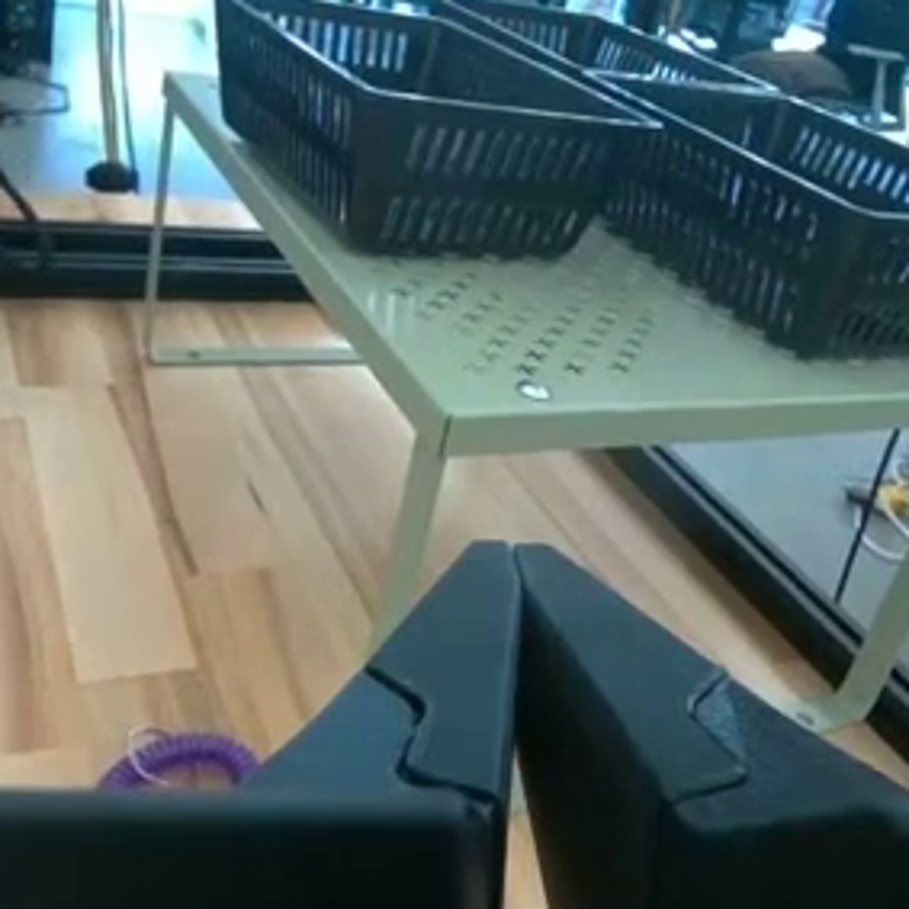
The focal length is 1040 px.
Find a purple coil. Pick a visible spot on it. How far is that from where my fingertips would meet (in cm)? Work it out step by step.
Where the fingertips would meet: at (528, 585), depth ~ 10.9 cm
Purple coil: at (197, 750), depth ~ 32.9 cm
Ahead = object depth - fingertip depth = 32.9 - 10.9 = 22.0 cm
Right of the fingertips ~ -8.3 cm
Down from the fingertips ~ 9.0 cm
Distance = sqrt(ahead**2 + right**2 + down**2) = sqrt(22.0**2 + (-8.3)**2 + 9.0**2) = 25.2 cm
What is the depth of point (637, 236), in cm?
39.4
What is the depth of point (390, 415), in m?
0.560
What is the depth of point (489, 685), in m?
0.073
